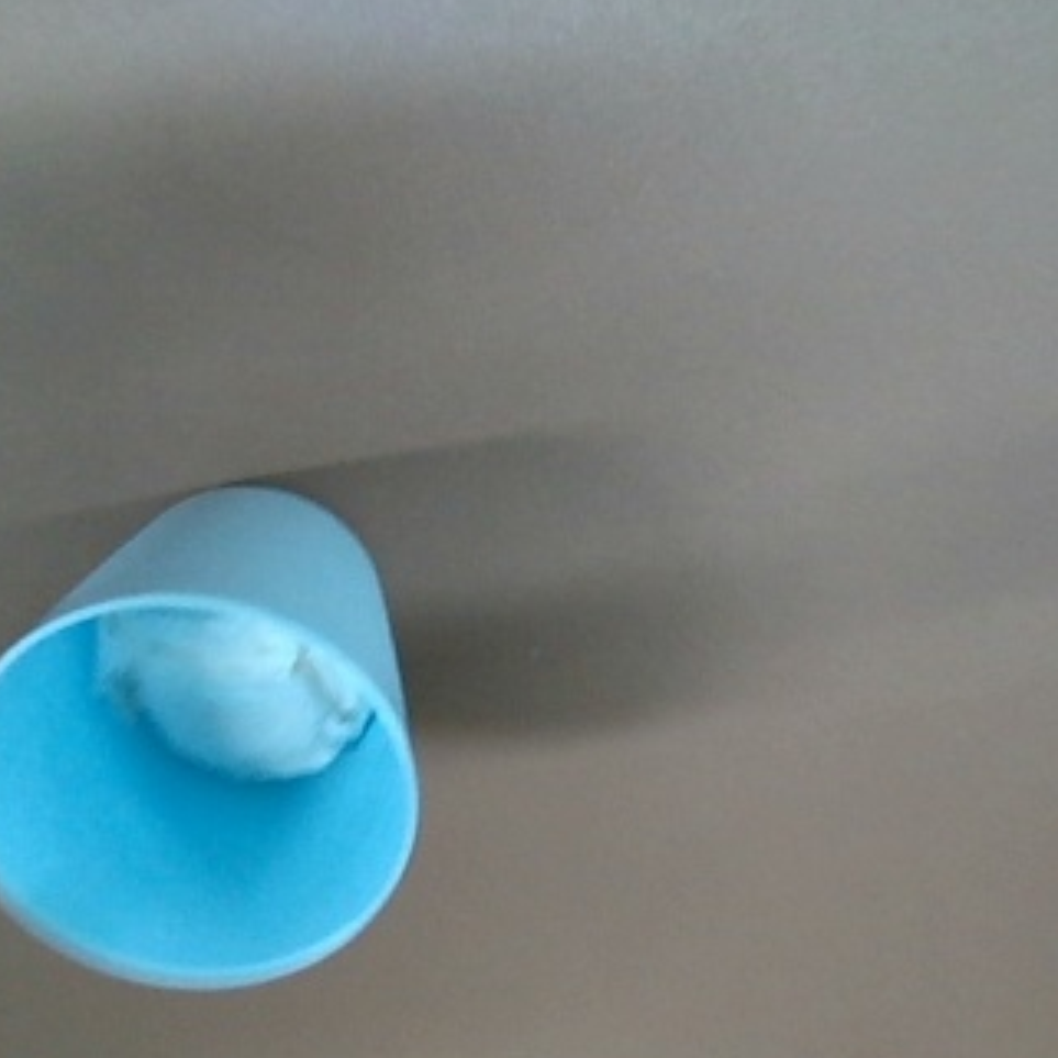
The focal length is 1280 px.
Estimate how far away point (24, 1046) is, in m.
0.333
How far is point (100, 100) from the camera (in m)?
0.239
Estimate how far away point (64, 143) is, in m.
0.241
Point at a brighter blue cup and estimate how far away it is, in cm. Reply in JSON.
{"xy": [179, 766], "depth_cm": 27.8}
